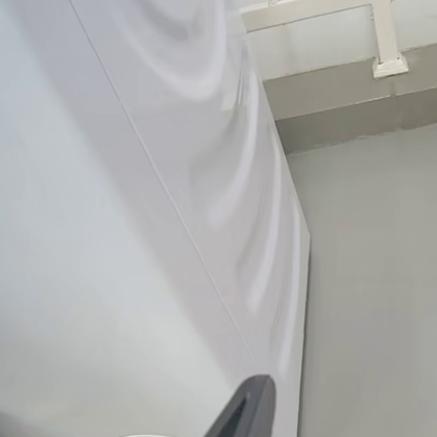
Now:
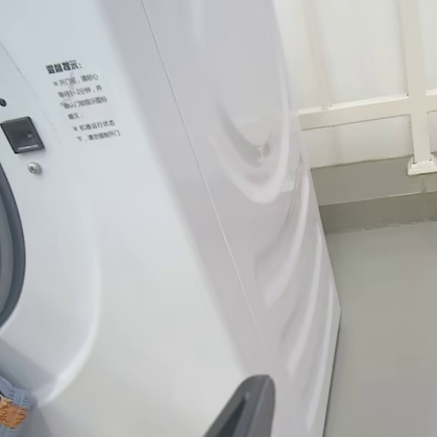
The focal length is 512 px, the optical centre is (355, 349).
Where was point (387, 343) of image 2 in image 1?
[364, 270]
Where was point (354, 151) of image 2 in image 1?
[309, 56]
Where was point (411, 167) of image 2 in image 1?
[377, 68]
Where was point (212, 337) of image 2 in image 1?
[139, 272]
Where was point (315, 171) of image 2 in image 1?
[267, 81]
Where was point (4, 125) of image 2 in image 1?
out of view
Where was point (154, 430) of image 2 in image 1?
[92, 394]
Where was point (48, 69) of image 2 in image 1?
out of view
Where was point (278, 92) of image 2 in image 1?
out of view
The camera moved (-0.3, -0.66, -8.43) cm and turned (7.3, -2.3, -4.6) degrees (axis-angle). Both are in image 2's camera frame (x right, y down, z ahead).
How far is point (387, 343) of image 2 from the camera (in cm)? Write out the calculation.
Same point in image 1: (364, 270)
Lens distortion: small
With the camera's turn undone = (364, 270) rotated by (-7.3, 2.3, 4.6) degrees = (388, 337)
Parallax in y = 337 - 343 = -6 px, too small to triangulate
Depth by eye ~ 84.2 cm
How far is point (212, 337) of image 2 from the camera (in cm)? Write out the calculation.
Same point in image 1: (139, 272)
Lens distortion: small
With the camera's turn undone = (139, 272) rotated by (-7.3, 2.3, 4.6) degrees = (169, 323)
Parallax in x = 169 - 212 = -43 px
Pixels from centre = 169 - 355 = -186 px
Depth = (focal length * move right - pixels from centre * move ahead) / parallax = (512 * (-0.3) - (-186) * (-8.43)) / (-43) = (-153.6 - 1567.98) / (-43) = -1721.58 / (-43) = 40.0 cm
